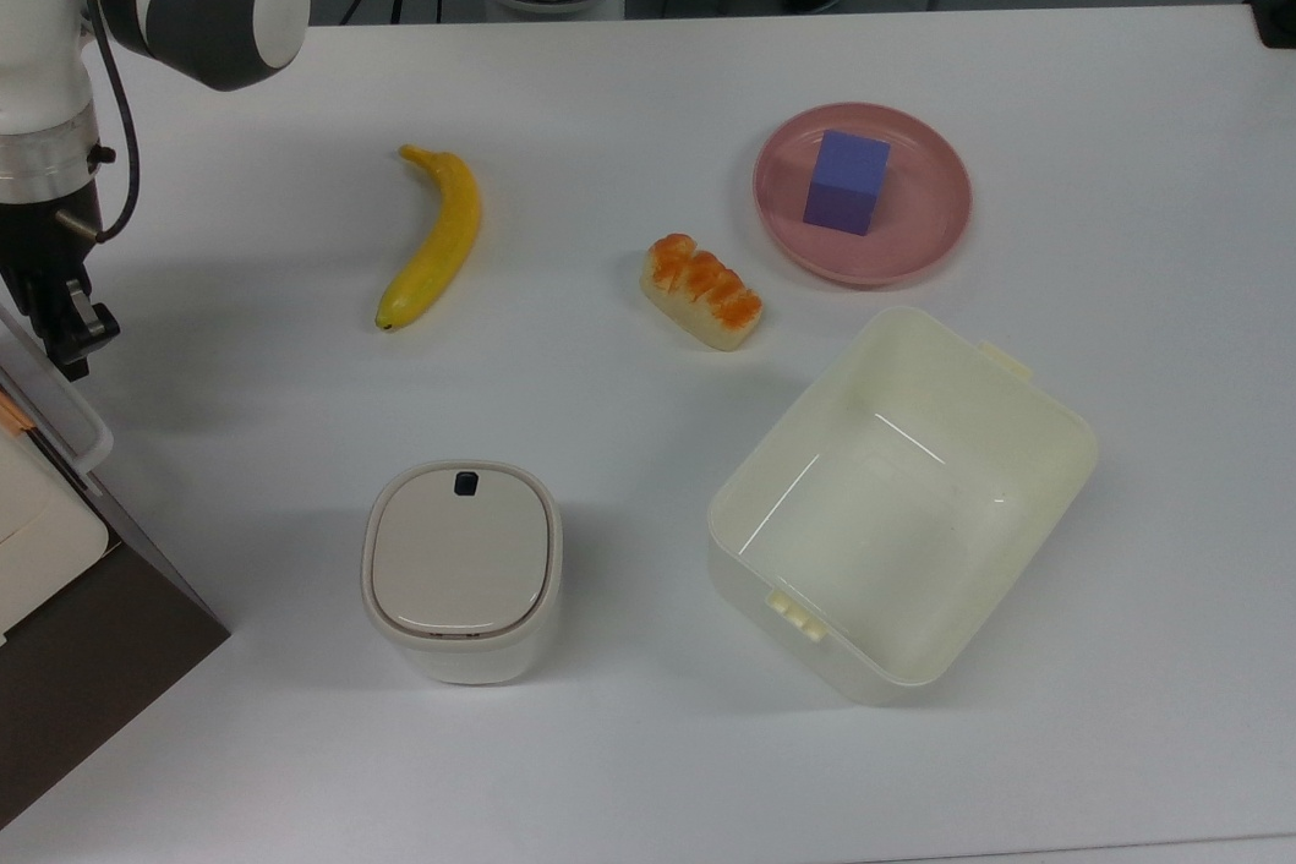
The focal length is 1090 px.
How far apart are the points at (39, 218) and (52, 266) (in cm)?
3.7
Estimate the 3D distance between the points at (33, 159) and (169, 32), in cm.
10.3
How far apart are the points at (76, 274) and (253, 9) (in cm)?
21.1
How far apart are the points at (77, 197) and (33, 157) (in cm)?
5.0
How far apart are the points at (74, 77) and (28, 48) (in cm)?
4.2
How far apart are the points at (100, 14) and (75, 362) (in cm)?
25.4
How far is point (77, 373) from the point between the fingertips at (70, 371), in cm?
1.6
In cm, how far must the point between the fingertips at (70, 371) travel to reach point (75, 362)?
2.6
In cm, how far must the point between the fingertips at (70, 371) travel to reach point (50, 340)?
5.1
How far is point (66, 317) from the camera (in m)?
0.722
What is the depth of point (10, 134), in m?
0.584
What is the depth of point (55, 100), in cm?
59.0
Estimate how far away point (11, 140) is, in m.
0.586
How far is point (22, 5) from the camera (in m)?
0.541
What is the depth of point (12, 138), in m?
0.586
